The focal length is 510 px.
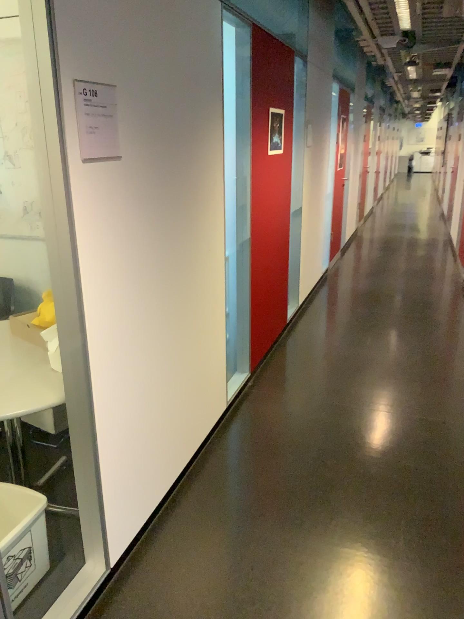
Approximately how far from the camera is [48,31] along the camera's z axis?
1329mm

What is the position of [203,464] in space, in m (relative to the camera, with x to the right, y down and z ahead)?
(-0.14, 0.81, 2.59)

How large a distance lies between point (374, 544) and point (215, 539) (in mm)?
637

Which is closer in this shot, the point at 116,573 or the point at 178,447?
the point at 116,573

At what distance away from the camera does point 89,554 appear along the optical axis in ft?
6.18

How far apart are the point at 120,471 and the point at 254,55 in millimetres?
2448

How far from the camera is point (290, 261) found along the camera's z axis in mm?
4227

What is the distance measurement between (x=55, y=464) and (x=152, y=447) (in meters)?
0.76

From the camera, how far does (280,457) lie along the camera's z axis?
2627 millimetres

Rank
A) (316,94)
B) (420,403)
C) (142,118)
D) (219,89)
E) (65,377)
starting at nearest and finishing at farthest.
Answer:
(65,377), (142,118), (219,89), (420,403), (316,94)

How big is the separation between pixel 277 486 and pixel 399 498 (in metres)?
0.54

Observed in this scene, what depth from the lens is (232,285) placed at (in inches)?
122

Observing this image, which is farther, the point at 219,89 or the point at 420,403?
the point at 420,403

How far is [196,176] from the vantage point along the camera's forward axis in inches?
90.2

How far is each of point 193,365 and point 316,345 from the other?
70.7 inches

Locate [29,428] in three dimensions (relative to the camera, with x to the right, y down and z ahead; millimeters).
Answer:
(-1073, 665, 2730)

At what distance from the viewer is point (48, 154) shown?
1.44m

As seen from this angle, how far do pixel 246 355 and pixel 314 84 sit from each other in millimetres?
2874

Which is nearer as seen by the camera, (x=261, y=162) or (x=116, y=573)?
(x=116, y=573)

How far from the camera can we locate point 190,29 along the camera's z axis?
2.12 metres

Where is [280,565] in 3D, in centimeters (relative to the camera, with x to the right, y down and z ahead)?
(19, 100, 195)

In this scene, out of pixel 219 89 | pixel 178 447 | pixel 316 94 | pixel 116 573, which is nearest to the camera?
pixel 116 573

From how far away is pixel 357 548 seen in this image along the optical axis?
6.64 feet
